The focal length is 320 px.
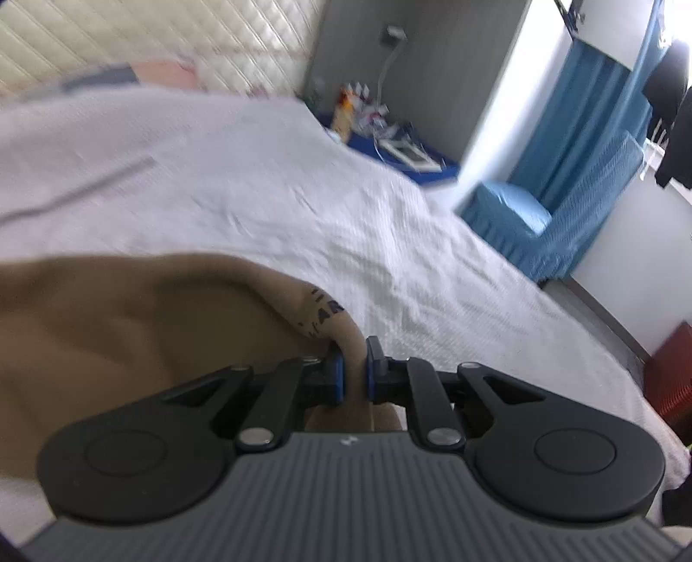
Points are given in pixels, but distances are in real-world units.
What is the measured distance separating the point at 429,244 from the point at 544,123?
1422mm

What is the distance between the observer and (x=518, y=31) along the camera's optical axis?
67.8 centimetres

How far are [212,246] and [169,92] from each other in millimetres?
312

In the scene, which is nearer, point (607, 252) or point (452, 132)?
point (452, 132)

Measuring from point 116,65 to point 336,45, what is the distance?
2.138ft

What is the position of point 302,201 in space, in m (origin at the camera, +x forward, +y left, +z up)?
(0.430, 0.068, 0.097)

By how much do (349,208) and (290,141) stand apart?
0.20 metres

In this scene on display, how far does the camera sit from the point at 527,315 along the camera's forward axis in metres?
0.41

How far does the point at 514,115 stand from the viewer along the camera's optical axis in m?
1.03

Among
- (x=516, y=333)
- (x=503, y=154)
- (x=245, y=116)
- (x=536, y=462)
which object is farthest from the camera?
(x=503, y=154)

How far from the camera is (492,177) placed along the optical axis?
1.30 metres

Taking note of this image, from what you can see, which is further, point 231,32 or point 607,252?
point 607,252

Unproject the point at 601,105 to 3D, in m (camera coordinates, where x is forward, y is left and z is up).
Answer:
(1.076, -1.251, 0.835)

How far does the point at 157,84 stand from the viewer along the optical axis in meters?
0.48

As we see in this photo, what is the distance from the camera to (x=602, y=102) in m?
1.07

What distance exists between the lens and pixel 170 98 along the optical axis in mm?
409

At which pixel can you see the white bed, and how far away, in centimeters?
(389,216), 46.2 centimeters

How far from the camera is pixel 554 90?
1171 millimetres
